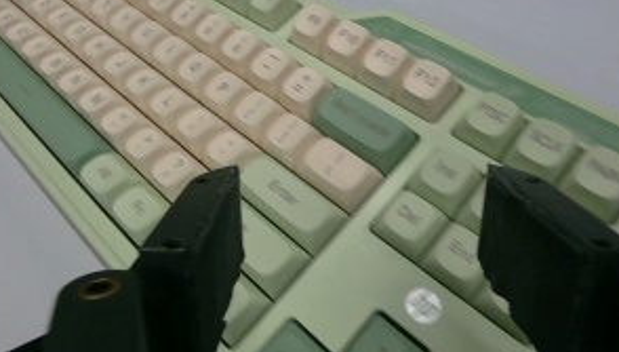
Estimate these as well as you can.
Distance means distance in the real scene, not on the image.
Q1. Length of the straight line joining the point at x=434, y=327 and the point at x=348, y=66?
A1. ~103 mm.

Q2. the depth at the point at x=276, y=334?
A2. ~135 mm.

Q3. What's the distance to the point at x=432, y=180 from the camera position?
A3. ~147 mm.

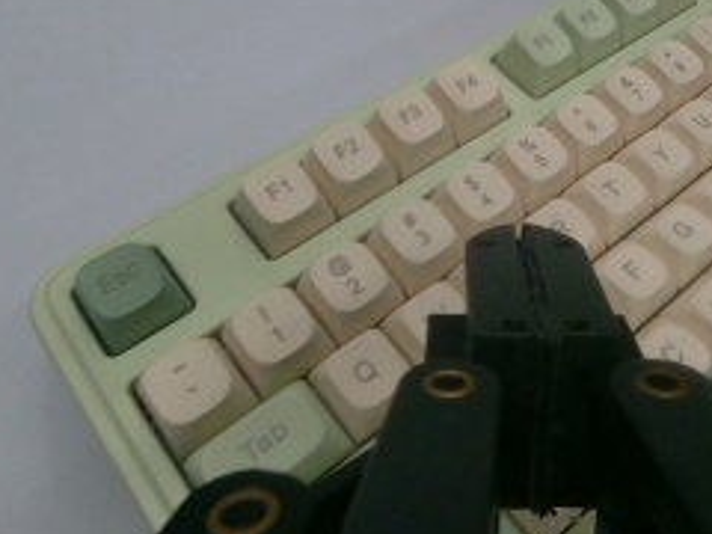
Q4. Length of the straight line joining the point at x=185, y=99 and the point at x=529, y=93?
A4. ~114 mm.

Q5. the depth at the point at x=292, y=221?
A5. ~147 mm.

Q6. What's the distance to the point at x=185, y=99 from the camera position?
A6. ~220 mm.

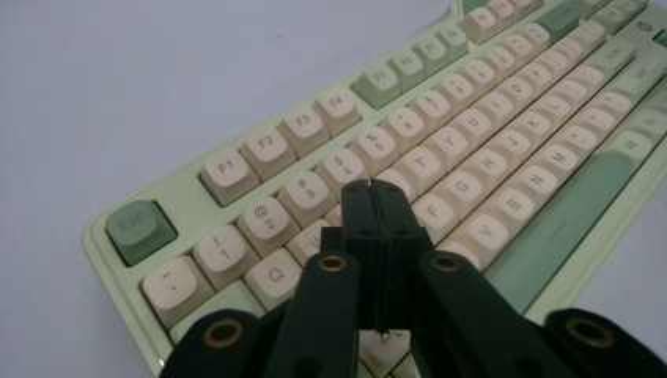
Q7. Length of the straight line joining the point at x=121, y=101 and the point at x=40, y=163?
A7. ~53 mm.

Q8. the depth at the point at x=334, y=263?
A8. ~70 mm.

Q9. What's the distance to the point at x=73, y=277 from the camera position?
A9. ~143 mm.

